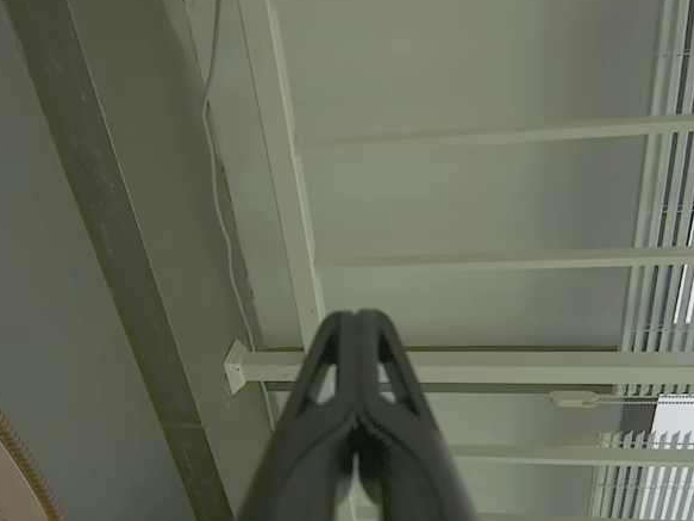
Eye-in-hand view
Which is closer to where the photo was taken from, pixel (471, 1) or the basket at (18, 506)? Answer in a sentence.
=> Between pixel (471, 1) and the basket at (18, 506), the one closer to the camera is the basket at (18, 506).
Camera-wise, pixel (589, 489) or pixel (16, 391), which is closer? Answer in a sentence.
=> Looking at pixel (589, 489) and pixel (16, 391), the camera sits closer to pixel (16, 391).
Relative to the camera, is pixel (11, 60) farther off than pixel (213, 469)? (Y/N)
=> N
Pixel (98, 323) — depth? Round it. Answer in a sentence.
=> In this image, the depth of pixel (98, 323) is roughly 76 centimeters.
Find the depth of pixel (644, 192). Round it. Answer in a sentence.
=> The estimated depth of pixel (644, 192) from the camera is 83 centimeters.
